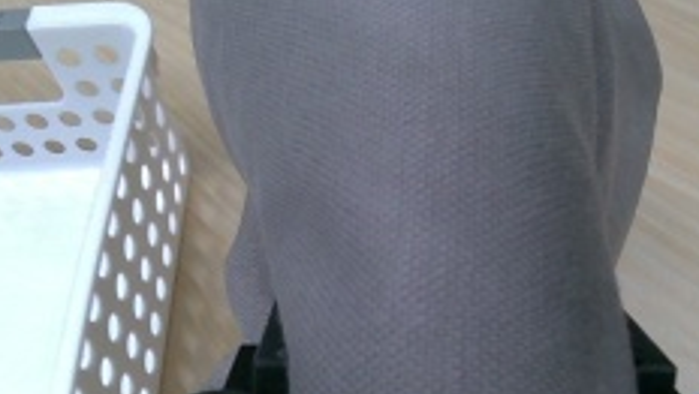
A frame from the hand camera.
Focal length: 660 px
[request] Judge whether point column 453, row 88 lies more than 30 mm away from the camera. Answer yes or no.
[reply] yes
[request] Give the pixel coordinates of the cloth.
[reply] column 438, row 200
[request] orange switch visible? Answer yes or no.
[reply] no
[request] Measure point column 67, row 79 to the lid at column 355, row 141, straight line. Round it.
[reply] not in this picture
